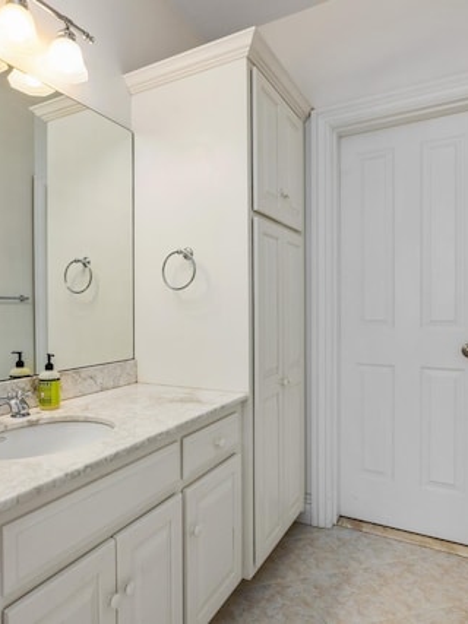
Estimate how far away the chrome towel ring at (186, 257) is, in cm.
179.8
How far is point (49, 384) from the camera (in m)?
1.436
